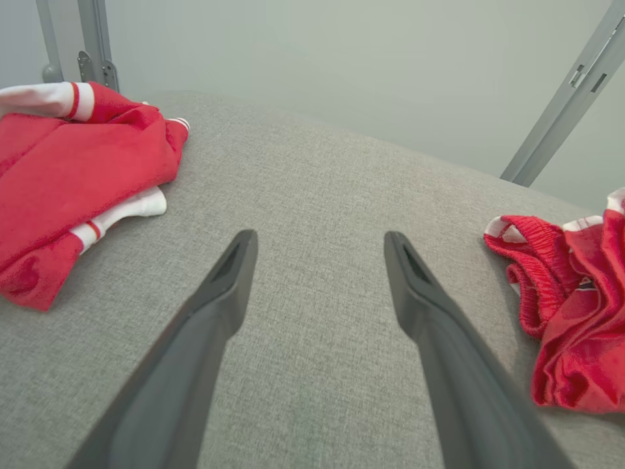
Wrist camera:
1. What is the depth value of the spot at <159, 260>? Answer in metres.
Around 0.19 m.
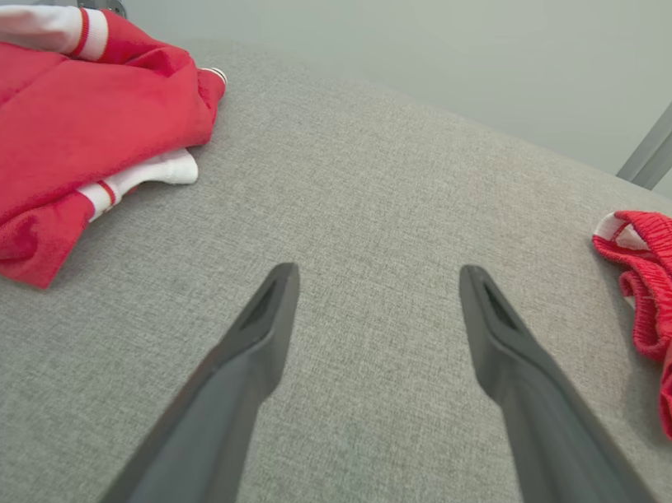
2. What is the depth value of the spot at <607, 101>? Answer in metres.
Around 0.61 m.
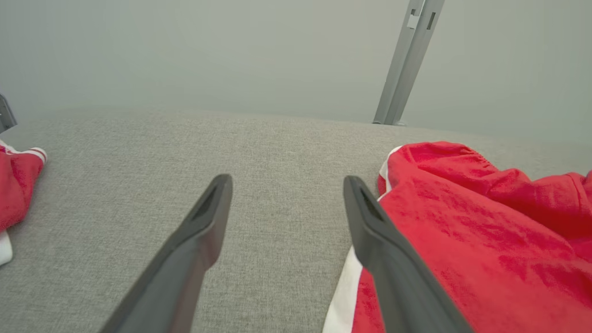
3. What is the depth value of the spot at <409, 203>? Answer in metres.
Around 0.21 m.
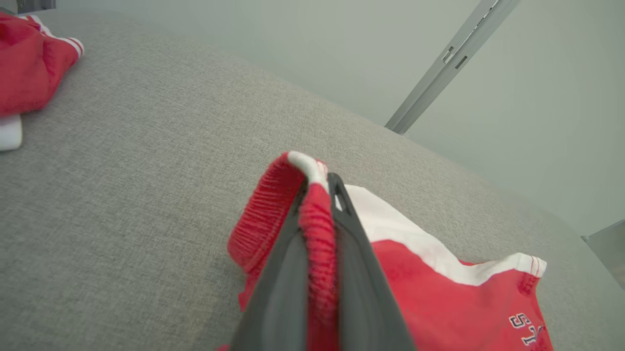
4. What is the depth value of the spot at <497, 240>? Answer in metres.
Around 0.29 m.
